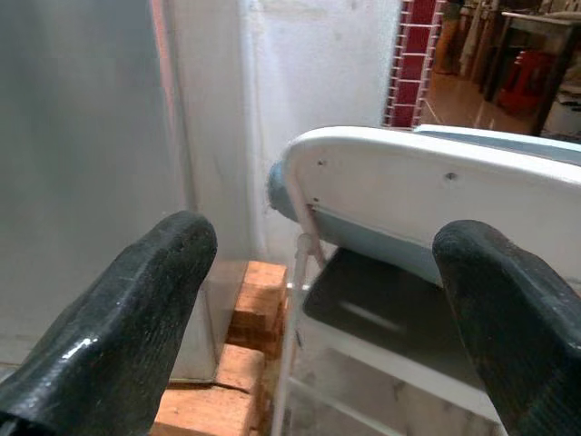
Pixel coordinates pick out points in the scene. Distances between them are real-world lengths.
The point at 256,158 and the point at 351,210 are 49.2 centimetres apart.
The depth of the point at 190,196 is 51.7 centimetres.
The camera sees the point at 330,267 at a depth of 69.5 centimetres.
